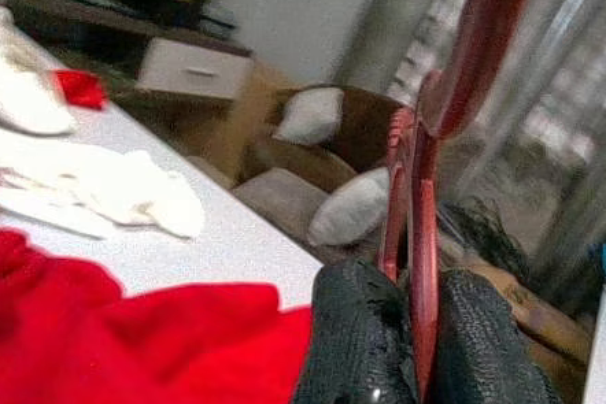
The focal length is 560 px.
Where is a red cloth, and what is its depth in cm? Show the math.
Pixel: (80, 85)
Endpoints: (60, 84), (104, 93)
Size in the image = sqrt((104 - 60)^2 + (93 - 84)^2) = 45 px
Actual size ≈ 7.4 cm
Depth = focal length * actual size / size in the image = 560 * 7.4 / 45 = 92.1 cm
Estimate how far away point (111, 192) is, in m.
0.644
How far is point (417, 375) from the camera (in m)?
0.070
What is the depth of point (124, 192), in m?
0.659
